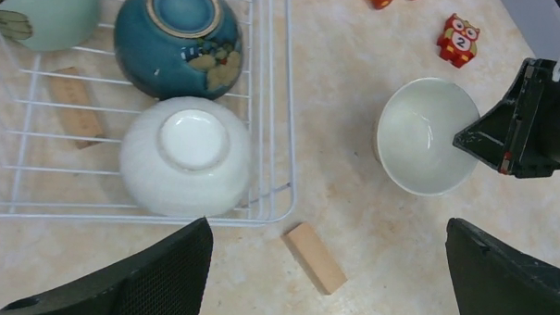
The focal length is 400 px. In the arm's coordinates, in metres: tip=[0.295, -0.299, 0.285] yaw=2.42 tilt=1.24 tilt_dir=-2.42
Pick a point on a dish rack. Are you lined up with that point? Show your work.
Dish rack: at (10, 168)
Spot straight below the gripper: (235, 285)
Error right in the image ≈ -0.196 m
Error up in the image ≈ 0.086 m
Image right, in the arm's axes = (cos(yaw), sin(yaw)) = (cos(2.42), sin(2.42)) = (-0.751, 0.661)
Image up, in the arm's axes = (-sin(yaw), cos(yaw)) = (-0.661, -0.751)
Move = error right * image right + error up * image up = -0.196 * (-0.751, 0.661) + 0.086 * (-0.661, -0.751) = (0.090, -0.194) m
Goal = tip + move = (0.295, -0.299) + (0.090, -0.194) = (0.385, -0.493) m
Length of the move = sqrt(0.090^2 + (-0.194)^2) = 0.214 m
Lined up (within 0.02 m)? 0.214 >= 0.02, so no
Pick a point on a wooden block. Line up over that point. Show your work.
Wooden block: at (304, 244)
Spot straight below the gripper: (235, 285)
Error right in the image ≈ 0.064 m
Error up in the image ≈ 0.042 m
Image right, in the arm's axes = (cos(yaw), sin(yaw)) = (cos(2.42), sin(2.42)) = (-0.751, 0.661)
Image up, in the arm's axes = (-sin(yaw), cos(yaw)) = (-0.661, -0.751)
Move = error right * image right + error up * image up = 0.064 * (-0.751, 0.661) + 0.042 * (-0.661, -0.751) = (-0.076, 0.011) m
Goal = tip + move = (0.295, -0.299) + (-0.076, 0.011) = (0.219, -0.288) m
Length of the move = sqrt((-0.076)^2 + 0.011^2) = 0.077 m
Lined up to begin with (within 0.02 m)? 0.077 >= 0.02, so no
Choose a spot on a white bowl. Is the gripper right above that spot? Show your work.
White bowl: at (185, 144)
Spot straight below the gripper: (235, 285)
Error right in the image ≈ -0.059 m
Error up in the image ≈ 0.099 m
Image right, in the arm's axes = (cos(yaw), sin(yaw)) = (cos(2.42), sin(2.42)) = (-0.751, 0.661)
Image up, in the arm's axes = (-sin(yaw), cos(yaw)) = (-0.661, -0.751)
Move = error right * image right + error up * image up = -0.059 * (-0.751, 0.661) + 0.099 * (-0.661, -0.751) = (-0.021, -0.113) m
Goal = tip + move = (0.295, -0.299) + (-0.021, -0.113) = (0.274, -0.412) m
Length of the move = sqrt((-0.021)^2 + (-0.113)^2) = 0.115 m
Lined up (within 0.02 m)? 0.115 >= 0.02, so no
